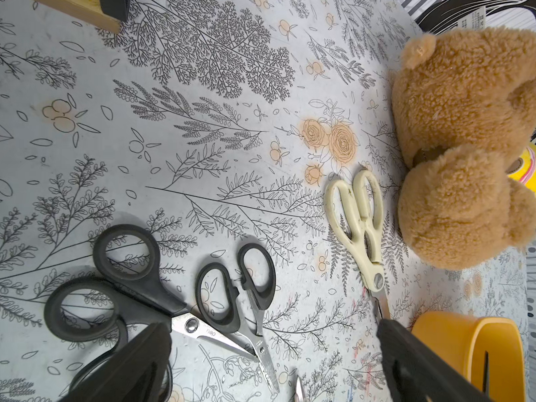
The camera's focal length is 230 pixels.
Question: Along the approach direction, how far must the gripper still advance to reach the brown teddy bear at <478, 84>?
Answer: Looking down the gripper's axis, the fingertips are behind the brown teddy bear at <478, 84> by 17.6 cm.

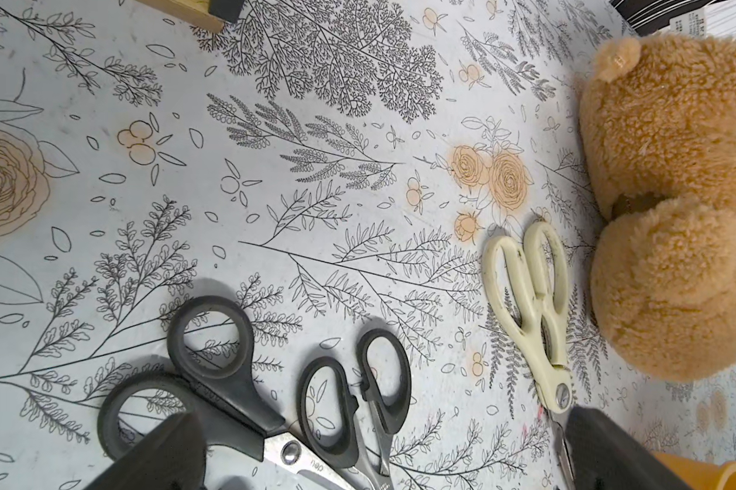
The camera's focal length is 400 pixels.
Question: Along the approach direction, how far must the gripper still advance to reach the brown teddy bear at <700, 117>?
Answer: Looking down the gripper's axis, the fingertips are behind the brown teddy bear at <700, 117> by 20.0 cm.

